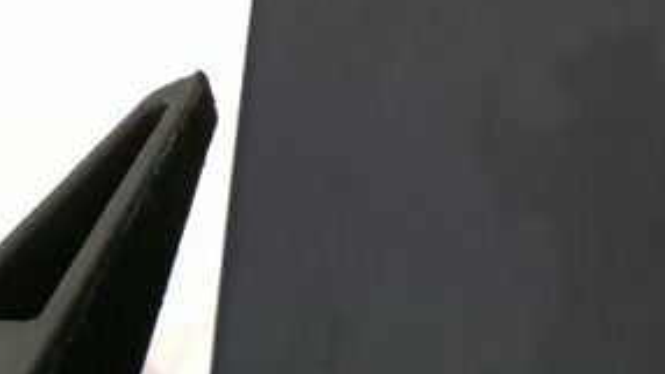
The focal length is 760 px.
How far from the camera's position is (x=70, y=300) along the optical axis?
0.085 m

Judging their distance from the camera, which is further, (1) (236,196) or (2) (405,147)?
(1) (236,196)

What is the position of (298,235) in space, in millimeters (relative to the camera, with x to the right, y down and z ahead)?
(-19, 29, 479)

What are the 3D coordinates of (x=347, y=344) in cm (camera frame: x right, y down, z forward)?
(1.1, 9.1, 44.8)

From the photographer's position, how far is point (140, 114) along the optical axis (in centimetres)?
11.2

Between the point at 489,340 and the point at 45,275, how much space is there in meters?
0.354

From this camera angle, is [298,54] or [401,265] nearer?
[401,265]

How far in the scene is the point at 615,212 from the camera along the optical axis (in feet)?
1.339

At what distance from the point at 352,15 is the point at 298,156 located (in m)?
0.103

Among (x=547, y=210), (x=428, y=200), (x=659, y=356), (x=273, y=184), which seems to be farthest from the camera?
(x=273, y=184)

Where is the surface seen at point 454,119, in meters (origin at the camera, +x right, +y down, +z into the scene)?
(0.076, -0.042, 0.459)

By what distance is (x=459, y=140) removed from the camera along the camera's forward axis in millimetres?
455

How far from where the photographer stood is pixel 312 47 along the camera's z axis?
0.511 meters

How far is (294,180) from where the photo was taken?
1.607 ft

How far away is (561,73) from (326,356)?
0.716 ft

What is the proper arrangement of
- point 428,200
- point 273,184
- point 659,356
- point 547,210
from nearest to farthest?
point 659,356 → point 547,210 → point 428,200 → point 273,184

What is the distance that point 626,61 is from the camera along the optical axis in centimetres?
42.7

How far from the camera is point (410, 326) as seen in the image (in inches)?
17.22

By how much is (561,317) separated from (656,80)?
0.149 metres

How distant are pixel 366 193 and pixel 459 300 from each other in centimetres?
8.8

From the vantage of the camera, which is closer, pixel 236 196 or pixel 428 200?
pixel 428 200

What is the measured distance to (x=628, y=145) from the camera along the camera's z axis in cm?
41.4

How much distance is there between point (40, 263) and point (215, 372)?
0.397m
